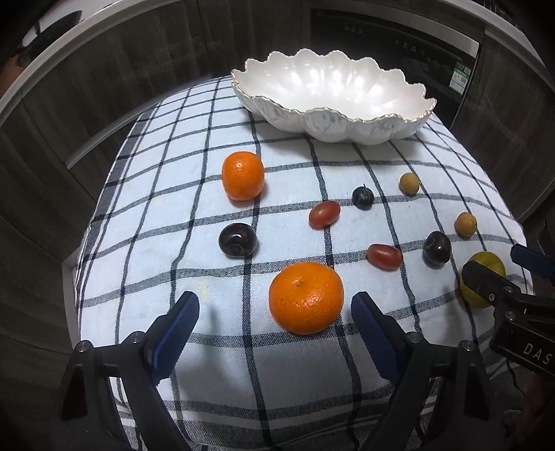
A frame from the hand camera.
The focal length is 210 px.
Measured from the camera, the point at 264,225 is 0.180m away.
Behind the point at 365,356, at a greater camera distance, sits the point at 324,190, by 0.077m.
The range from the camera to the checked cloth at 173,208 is 0.196m.
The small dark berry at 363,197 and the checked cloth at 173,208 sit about 0.181m from each other.
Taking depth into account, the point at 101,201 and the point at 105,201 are 0.006m apart.
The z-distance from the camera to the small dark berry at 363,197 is 0.177m.
